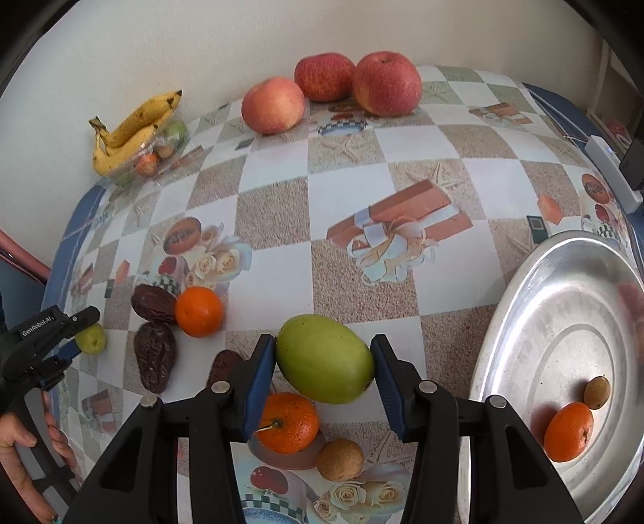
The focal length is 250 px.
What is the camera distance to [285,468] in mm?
116

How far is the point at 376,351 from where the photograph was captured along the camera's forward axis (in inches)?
3.90

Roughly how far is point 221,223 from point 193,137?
22.6 centimetres

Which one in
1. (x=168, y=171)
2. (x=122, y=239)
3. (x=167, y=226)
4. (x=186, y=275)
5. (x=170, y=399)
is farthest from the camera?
(x=168, y=171)

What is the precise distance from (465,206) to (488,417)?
14.3 centimetres

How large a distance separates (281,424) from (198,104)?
45.6 centimetres

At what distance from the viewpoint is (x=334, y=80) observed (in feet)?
0.70

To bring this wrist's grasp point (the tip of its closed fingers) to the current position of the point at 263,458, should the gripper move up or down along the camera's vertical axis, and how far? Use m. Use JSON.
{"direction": "down", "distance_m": 0.077}

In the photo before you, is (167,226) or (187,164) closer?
(167,226)

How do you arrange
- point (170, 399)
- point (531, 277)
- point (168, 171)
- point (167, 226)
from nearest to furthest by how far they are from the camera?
point (531, 277)
point (170, 399)
point (167, 226)
point (168, 171)

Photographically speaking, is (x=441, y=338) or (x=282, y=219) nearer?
(x=441, y=338)

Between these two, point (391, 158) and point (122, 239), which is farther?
point (122, 239)

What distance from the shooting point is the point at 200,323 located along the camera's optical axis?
0.14m

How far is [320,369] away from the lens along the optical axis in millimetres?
90

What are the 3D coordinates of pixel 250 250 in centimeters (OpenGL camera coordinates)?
(-5.3, 2.0, -17.9)

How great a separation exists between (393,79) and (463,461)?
0.28 meters

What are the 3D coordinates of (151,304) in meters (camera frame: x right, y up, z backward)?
(-0.130, -0.021, -0.155)

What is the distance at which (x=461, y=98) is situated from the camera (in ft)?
0.68

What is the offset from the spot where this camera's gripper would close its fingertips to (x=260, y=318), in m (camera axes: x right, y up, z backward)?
(-0.041, 0.009, -0.029)

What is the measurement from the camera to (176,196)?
233mm

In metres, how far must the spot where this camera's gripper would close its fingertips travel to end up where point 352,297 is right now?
0.04

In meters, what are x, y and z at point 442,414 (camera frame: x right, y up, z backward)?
(0.036, -0.040, -0.058)

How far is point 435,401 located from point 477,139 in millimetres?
223

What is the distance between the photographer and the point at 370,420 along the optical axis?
120 mm

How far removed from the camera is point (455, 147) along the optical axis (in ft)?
0.55

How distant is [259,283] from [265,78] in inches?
13.24

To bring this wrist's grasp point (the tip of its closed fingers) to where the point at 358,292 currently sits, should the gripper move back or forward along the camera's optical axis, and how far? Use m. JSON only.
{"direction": "forward", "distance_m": 0.020}
